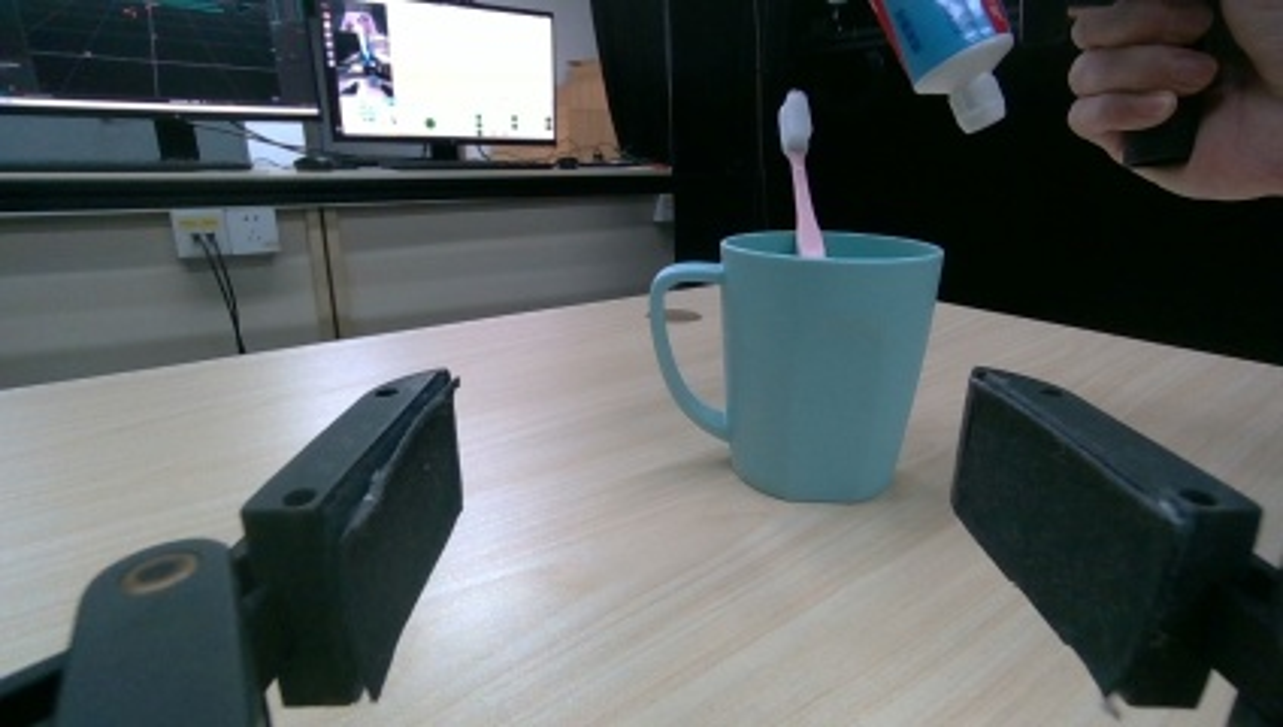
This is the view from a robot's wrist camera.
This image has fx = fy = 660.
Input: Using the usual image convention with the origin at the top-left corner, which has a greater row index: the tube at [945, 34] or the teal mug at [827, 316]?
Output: the teal mug
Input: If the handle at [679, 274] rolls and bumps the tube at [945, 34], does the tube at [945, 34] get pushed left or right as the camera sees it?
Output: right
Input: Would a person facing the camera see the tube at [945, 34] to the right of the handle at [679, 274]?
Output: no
